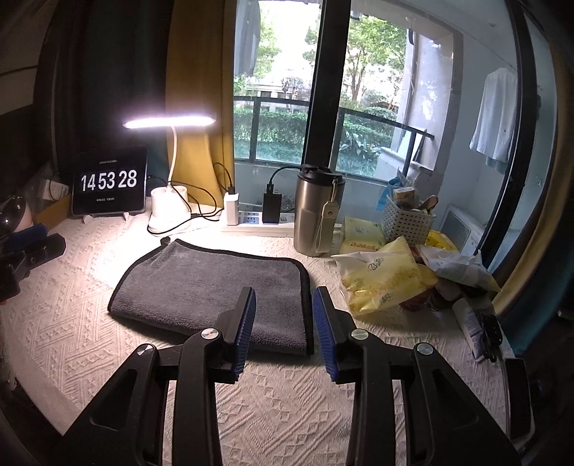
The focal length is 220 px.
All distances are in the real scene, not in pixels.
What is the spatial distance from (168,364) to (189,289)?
0.267 metres

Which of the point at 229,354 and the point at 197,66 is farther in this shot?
the point at 197,66

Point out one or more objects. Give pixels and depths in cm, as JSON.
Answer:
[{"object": "white basket", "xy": [405, 219], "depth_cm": 40.5}, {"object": "steel tumbler", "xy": [316, 215], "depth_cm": 38.3}]

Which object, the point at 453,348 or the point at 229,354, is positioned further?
the point at 453,348

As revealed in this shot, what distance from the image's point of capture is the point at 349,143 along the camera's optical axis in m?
1.965

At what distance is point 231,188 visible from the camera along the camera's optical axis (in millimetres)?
448

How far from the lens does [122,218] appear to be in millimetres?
463

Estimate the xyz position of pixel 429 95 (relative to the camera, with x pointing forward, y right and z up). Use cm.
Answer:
(161.2, 153.7, 146.6)

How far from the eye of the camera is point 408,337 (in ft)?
0.869

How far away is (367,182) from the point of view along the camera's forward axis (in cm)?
208.0

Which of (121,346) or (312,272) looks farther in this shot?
(312,272)

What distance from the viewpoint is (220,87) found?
14.60 inches

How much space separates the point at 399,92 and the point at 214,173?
253.3cm

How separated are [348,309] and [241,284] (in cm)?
17.2

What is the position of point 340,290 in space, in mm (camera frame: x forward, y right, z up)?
(352, 95, -94)

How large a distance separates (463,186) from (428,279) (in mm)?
2248

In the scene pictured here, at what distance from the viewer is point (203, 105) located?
384 mm

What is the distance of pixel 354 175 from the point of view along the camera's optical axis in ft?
6.993
